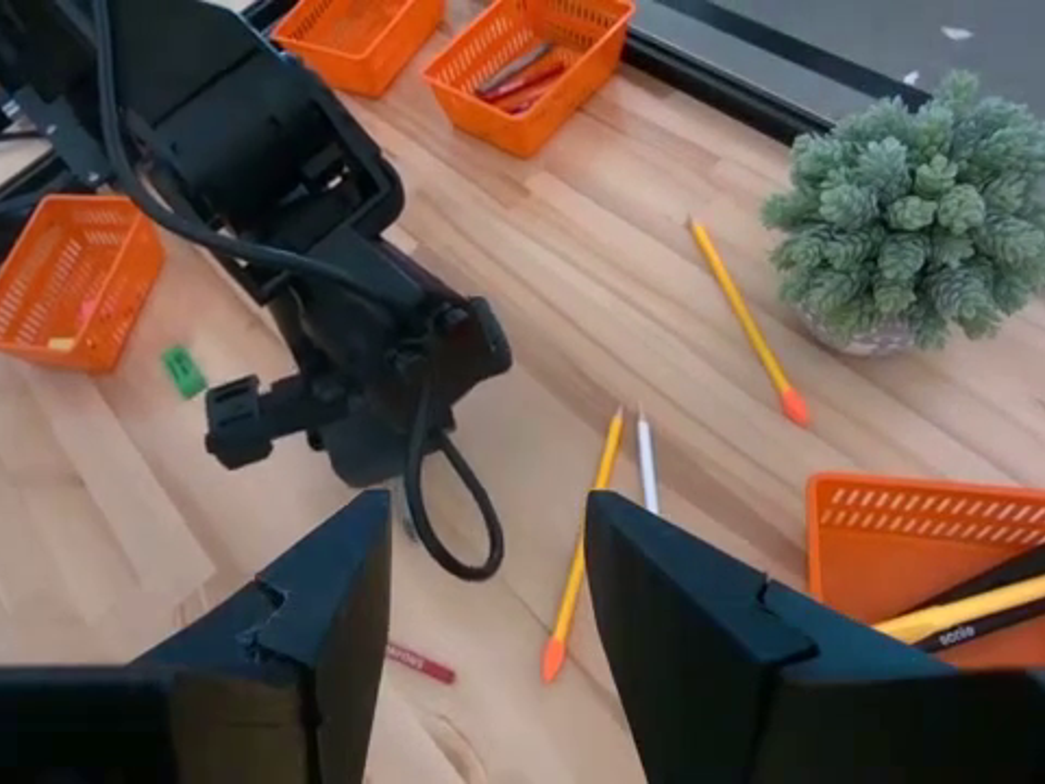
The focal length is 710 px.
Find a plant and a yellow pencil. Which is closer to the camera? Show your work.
Plant: at (911, 214), depth ≈ 34.7 cm
Yellow pencil: at (554, 654), depth ≈ 40.6 cm
Comparison: 34.7 < 40.6
Closer to the camera: plant
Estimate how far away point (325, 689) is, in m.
0.064
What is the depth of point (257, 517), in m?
0.493
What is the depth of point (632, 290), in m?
0.512
